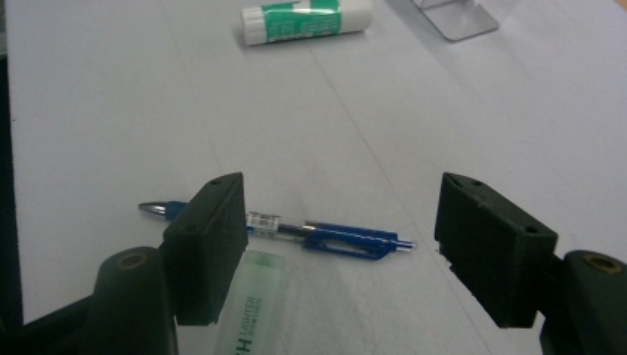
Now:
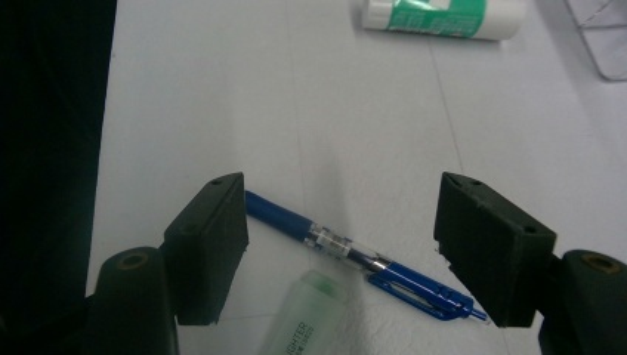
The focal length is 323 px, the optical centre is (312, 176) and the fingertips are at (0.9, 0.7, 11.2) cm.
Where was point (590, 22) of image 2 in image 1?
[426, 3]
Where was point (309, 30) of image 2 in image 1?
[201, 57]
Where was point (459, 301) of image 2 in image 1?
[384, 237]
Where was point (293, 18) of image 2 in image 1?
[184, 51]
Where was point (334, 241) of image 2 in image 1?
[263, 219]
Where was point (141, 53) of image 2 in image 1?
[43, 112]
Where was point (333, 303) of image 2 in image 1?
[275, 273]
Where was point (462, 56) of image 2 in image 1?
[337, 49]
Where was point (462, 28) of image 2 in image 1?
[327, 26]
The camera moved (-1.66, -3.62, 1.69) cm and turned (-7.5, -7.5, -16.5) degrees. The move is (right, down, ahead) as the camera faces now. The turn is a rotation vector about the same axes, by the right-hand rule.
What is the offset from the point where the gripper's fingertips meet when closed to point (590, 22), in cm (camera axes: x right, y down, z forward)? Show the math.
Match in image 1: (426, 3)
Lens distortion: small
Without the rotation = (426, 3) rotated by (7.5, 7.5, 16.5) degrees = (547, -17)
Disparity in x = 547 - 590 = -43 px
Pixels from centre = 547 - 312 = 235 px
Depth = (focal length × move right - pixels from centre × move ahead) / disparity = (323 × (-1.66) - 235 × 1.69) / (-43) = (-536.18 - 397.15) / (-43) = -933.33 / (-43) = 21.7 cm
Right of the camera ≈ 18.9 cm
Down from the camera ≈ -10.4 cm
From the fingertips = (right, down, depth) - fingertips = (18.9, -10.4, 21.7) - (0.9, 0.7, 11.2) = (18.0, -11.1, 10.5) cm
If I closed now, would that point be between the fingertips? no
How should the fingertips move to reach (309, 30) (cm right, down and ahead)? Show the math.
Match in image 1: (201, 57)
Lens distortion: small
Without the rotation = (201, 57) rotated by (7.5, 7.5, 16.5) degrees = (286, -11)
Disparity in y = -11 - 30 = -41 px
Pixels from centre = -11 - 176 = -187 px
Depth = (focal length × move down - pixels from centre × move ahead) / disparity = (323 × (-3.62) - (-187) × 1.69) / (-41) = (-1169.26 - (-316.03)) / (-41) = -853.23 / (-41) = 20.8 cm
Right of the camera = (x - centre x) × depth / focal length = (309 - 312) × 20.8 / 323 = -0.2 cm
Down from the camera = (y - centre y) × depth / focal length = (30 - 176) × 20.8 / 323 = -9.4 cm
From the fingertips = (right, down, depth) - fingertips = (-0.2, -9.4, 20.8) - (0.9, 0.7, 11.2) = (-1.1, -10.1, 9.6) cm
If I closed now, would that point be between the fingertips? no
